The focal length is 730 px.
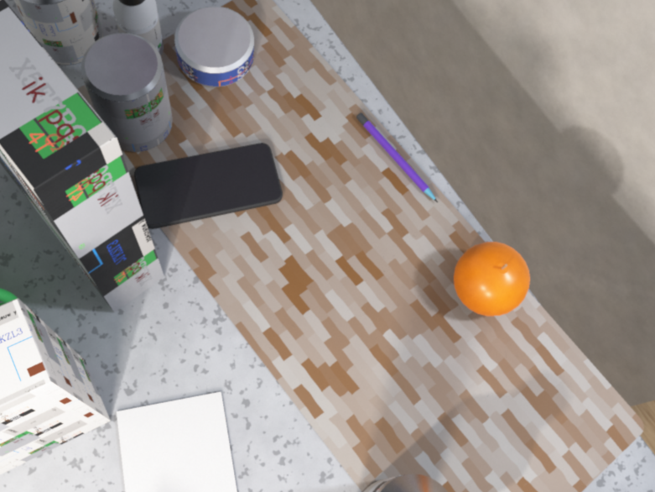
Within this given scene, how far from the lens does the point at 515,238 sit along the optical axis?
54.56 inches

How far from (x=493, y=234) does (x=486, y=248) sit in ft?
2.50

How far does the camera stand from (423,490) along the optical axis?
560 millimetres

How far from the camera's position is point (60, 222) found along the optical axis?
0.49 meters

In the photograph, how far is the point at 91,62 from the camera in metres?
0.68

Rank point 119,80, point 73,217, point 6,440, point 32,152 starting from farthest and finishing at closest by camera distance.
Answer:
1. point 119,80
2. point 6,440
3. point 73,217
4. point 32,152

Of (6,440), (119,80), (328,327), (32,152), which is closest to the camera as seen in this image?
(32,152)

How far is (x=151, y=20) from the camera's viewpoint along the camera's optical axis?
0.75 m

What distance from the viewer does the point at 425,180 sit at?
0.80 meters

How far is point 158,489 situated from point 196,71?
421mm

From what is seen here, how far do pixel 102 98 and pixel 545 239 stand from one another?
0.87 meters

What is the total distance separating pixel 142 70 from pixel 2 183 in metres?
0.20

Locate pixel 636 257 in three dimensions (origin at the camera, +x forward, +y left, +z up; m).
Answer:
(1.105, -0.465, -0.017)

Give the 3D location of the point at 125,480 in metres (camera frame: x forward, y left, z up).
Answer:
(0.660, 0.182, -0.211)

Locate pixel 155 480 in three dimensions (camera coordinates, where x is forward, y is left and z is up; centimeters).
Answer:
(66.2, 15.5, -21.2)

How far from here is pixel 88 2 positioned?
739 millimetres

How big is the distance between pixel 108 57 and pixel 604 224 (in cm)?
78.8

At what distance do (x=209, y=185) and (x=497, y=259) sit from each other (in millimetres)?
300

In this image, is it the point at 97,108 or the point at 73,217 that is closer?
the point at 73,217

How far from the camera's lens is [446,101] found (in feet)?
4.40

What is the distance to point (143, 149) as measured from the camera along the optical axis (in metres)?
0.76

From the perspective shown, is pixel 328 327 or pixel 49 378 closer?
pixel 49 378
